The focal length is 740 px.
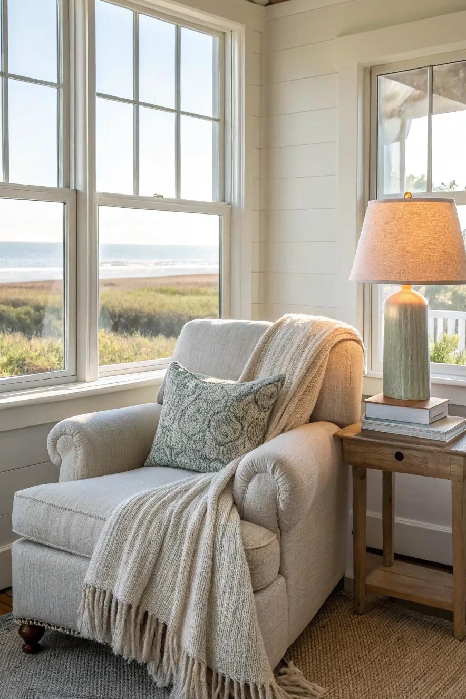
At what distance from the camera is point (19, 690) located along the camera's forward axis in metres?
2.06

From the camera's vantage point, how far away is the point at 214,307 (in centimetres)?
354

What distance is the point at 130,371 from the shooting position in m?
3.19

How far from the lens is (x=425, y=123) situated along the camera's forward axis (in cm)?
303

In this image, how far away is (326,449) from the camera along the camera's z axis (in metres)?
2.38

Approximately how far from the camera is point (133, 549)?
2.03 m

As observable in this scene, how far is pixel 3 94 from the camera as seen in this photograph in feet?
8.85

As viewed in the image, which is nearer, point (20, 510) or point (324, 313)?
point (20, 510)

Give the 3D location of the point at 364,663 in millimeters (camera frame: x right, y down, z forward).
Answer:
(395, 945, 2211)

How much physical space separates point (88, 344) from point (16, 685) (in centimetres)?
133

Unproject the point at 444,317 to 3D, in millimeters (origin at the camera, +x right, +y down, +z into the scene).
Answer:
(868, -133, 3036)

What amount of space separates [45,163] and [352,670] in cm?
210

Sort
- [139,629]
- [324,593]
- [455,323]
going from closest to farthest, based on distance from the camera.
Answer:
[139,629] < [324,593] < [455,323]

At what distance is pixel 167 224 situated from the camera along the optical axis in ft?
10.8

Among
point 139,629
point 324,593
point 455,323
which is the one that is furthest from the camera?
point 455,323

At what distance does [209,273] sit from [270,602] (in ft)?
6.01

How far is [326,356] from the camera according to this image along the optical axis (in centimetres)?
256

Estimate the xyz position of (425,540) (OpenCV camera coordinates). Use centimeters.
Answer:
(80, 79, 306)

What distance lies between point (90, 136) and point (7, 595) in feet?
5.81

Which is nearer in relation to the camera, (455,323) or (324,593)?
(324,593)

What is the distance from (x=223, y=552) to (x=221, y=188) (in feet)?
6.71

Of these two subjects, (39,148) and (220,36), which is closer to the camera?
(39,148)

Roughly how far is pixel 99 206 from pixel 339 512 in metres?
1.54
